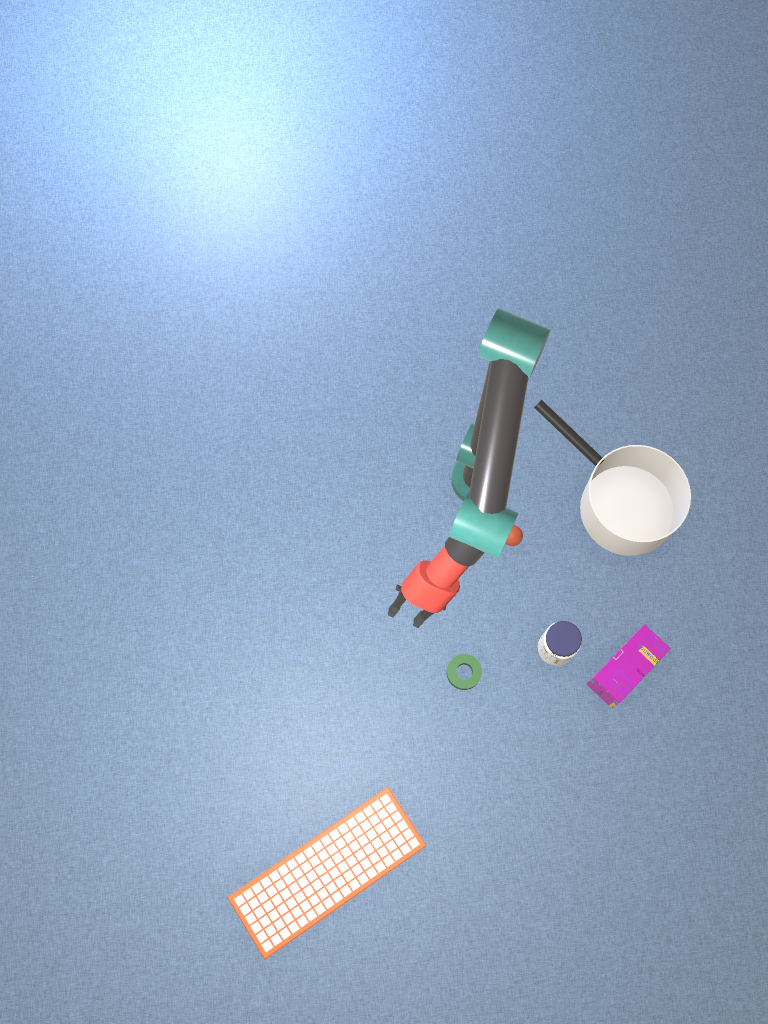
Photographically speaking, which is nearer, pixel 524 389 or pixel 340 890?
pixel 524 389

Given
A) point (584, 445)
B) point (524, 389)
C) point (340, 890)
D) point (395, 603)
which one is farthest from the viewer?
point (584, 445)

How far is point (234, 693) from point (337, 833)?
1.095 ft

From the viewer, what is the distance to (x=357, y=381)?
246.2 centimetres

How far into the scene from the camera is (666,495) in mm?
2391

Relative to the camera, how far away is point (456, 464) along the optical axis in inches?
93.52

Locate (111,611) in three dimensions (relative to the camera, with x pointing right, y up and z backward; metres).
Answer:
(-0.541, -0.198, -2.313)

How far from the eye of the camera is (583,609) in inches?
91.52

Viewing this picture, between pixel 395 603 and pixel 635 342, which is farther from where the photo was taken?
pixel 635 342

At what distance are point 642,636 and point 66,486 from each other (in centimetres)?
119.2

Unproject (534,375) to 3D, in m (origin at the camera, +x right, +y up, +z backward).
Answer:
(0.319, 0.289, -2.470)

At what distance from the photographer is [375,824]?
2.19 meters

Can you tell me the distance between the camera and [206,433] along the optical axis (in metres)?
2.42

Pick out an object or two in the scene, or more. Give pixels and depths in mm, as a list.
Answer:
- keyboard (326, 872): 2161 mm

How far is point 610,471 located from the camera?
240.5 cm

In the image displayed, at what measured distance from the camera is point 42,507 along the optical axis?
2.37 metres

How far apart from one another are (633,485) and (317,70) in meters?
1.21

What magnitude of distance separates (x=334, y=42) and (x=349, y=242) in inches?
20.61
